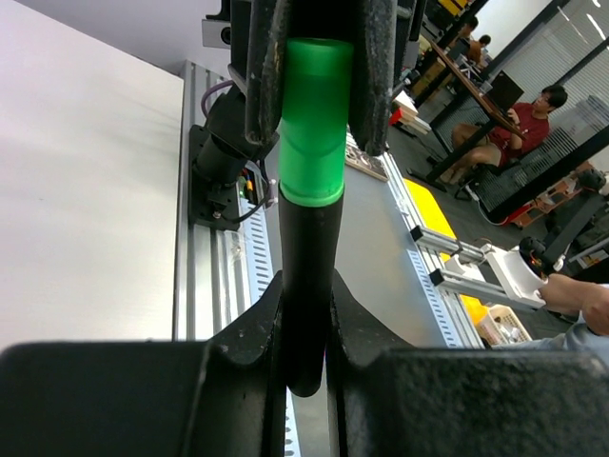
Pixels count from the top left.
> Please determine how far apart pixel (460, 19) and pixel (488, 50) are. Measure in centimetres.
Estimated: 54.7 centimetres.
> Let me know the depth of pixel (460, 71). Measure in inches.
Close to 130.2 inches.
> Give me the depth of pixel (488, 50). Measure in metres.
4.423 metres.
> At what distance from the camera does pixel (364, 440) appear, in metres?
The depth is 0.054 metres.
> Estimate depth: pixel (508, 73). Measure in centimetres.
424.6 centimetres.
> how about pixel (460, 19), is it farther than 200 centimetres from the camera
yes
